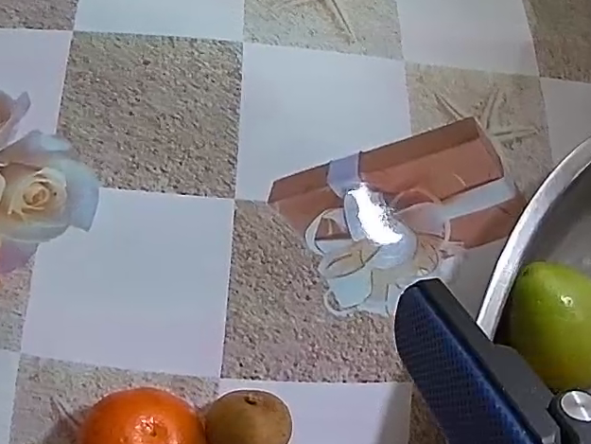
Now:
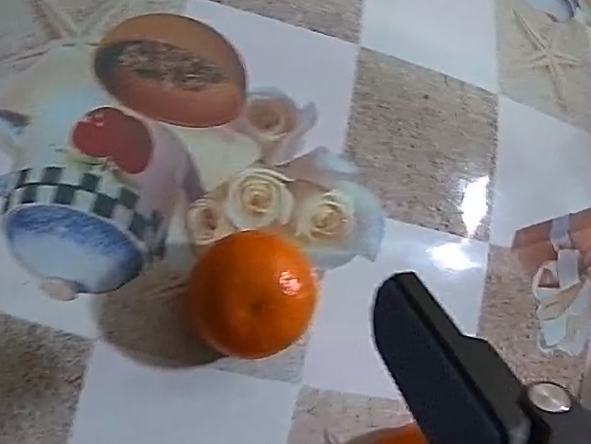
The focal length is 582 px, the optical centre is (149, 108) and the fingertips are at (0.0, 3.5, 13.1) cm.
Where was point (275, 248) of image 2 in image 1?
out of view
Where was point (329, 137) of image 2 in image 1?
[42, 120]
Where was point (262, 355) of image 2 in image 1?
out of view
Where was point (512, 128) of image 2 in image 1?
[264, 73]
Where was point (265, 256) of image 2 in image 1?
out of view
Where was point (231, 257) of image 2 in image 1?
out of view
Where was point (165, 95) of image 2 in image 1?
out of view
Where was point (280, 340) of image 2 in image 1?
out of view
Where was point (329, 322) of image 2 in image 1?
[45, 292]
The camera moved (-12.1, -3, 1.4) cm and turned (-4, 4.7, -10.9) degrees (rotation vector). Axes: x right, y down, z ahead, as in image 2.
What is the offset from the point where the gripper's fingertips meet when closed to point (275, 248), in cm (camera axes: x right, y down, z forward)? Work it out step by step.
Match in image 1: out of view, so can't triangulate
Estimated depth ≈ 15.4 cm
Right of the camera ≈ 3.5 cm
Down from the camera ≈ 3.8 cm
From the fingertips = (right, down, depth) − fingertips = (3.5, 3.8, 15.4) − (0.0, 3.5, 13.1) = (3.5, 0.3, 2.3) cm
Between the fingers? no
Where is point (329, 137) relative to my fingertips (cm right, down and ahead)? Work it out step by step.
Match in image 1: (42, 120)
Lens distortion: small
With the camera's turn undone = (42, 120) rotated by (4, -4.7, 10.9) degrees = (-5, 54)
Parallax in x = -5 − 329 = -334 px
Pixels from centre = -5 − 149 = -154 px
Depth = (focal length × move right − pixels from centre × move ahead) / parallax = (582 × (-12.1) − (-154) × 1.4) / (-334) = (-7042.2 − (-215.6)) / (-334) = -6826.6 / (-334) = 20.4 cm
Right of the camera ≈ 6.5 cm
Down from the camera ≈ 1.0 cm
From the fingertips = (right, down, depth) − fingertips = (6.5, 1.0, 20.4) − (0.0, 3.5, 13.1) = (6.5, -2.5, 7.3) cm
Between the fingers? no
